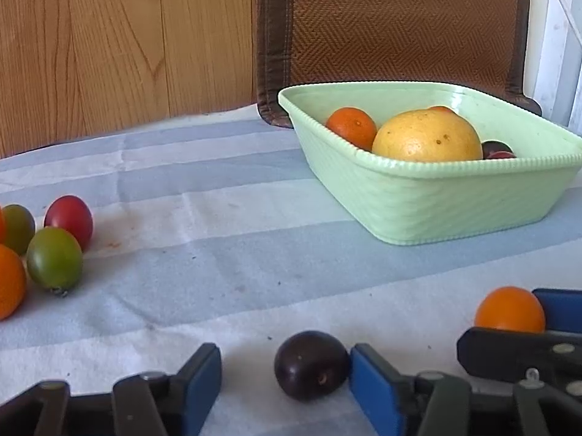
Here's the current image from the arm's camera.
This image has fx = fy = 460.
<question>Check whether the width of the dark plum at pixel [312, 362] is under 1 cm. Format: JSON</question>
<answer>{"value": false}</answer>
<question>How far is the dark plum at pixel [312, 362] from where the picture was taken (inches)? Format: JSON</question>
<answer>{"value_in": 5.8}</answer>
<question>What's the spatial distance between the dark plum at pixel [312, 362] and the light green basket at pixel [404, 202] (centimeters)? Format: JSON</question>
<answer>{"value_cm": 10.0}</answer>
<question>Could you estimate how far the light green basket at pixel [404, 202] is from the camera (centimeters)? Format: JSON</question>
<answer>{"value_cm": 21.3}</answer>
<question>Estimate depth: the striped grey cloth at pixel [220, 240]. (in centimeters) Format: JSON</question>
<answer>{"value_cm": 24.2}</answer>
